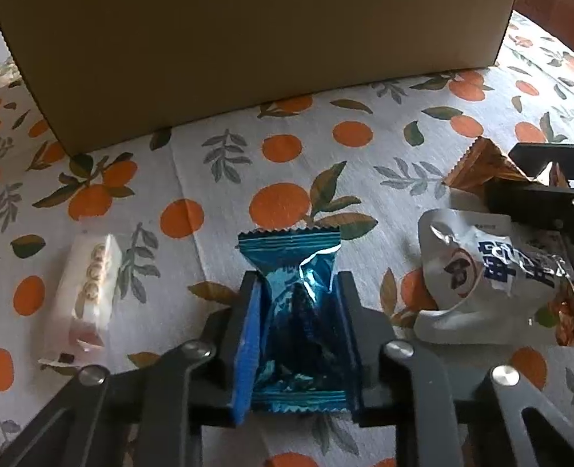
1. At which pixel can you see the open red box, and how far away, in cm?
The camera can't see the open red box from here.
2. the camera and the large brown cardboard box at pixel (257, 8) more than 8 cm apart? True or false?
true
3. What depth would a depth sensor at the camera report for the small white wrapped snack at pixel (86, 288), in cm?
approx. 11.8 cm
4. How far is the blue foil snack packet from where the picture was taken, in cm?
approx. 11.3 cm
